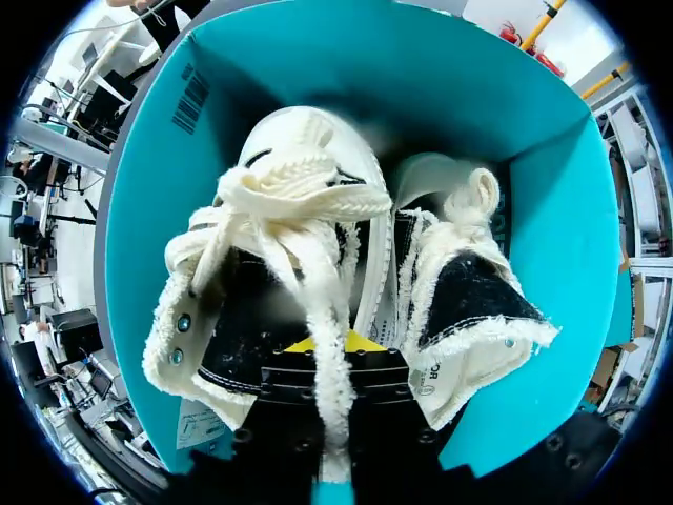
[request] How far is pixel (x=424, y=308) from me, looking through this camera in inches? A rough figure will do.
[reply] That's 4 inches.
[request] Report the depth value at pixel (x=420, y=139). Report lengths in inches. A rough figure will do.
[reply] It's roughly 7 inches from the lens.
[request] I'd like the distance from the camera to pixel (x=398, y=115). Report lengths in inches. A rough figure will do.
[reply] About 6 inches from the camera.
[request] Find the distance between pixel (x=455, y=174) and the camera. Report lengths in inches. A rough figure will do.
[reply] The depth is 6 inches.
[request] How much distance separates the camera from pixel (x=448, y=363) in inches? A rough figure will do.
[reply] Depth: 7 inches.
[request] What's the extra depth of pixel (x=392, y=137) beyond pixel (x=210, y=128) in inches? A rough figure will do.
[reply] It's 3 inches deeper.
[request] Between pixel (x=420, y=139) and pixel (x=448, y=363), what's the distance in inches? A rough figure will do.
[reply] I get 8 inches.
